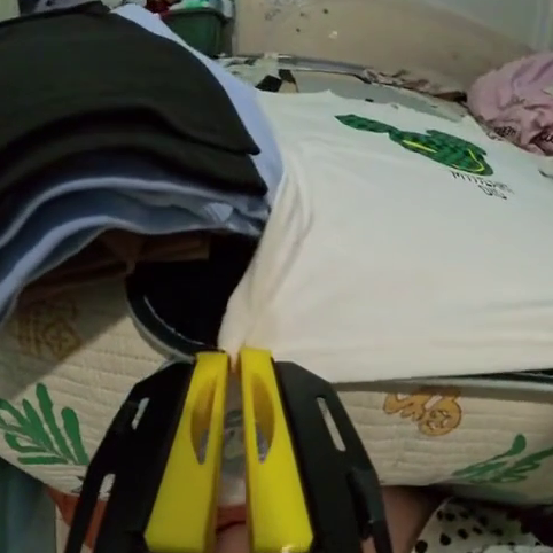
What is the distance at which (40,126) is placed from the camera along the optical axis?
0.093 meters

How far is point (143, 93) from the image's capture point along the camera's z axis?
0.131m

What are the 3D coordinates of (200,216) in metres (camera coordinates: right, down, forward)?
(-0.040, -0.033, 0.170)

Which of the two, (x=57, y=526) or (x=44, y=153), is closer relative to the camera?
(x=44, y=153)

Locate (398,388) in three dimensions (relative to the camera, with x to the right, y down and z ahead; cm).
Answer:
(8.7, 7.3, 20.7)

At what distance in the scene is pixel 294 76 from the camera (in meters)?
1.601

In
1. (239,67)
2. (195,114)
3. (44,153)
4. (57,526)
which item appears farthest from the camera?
(239,67)

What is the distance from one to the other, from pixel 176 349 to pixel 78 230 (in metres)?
0.110

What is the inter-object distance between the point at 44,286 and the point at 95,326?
49 millimetres

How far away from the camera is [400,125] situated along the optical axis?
70.1cm

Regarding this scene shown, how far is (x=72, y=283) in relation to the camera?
0.591ft

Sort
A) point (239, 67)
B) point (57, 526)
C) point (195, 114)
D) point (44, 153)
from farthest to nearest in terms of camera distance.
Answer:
point (239, 67) → point (57, 526) → point (195, 114) → point (44, 153)

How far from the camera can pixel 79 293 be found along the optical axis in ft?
0.693

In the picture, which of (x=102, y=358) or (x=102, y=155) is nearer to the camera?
(x=102, y=155)

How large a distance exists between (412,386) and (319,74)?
85.04 inches

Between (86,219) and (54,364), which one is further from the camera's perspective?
(54,364)

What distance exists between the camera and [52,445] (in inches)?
9.36

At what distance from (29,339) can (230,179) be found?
204 millimetres

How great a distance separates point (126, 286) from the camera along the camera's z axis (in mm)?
198

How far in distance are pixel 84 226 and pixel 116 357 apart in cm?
12.6

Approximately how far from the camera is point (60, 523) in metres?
0.417

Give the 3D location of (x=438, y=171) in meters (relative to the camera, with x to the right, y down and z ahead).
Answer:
(0.243, -0.164, 0.452)

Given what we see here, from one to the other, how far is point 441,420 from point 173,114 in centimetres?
26.4
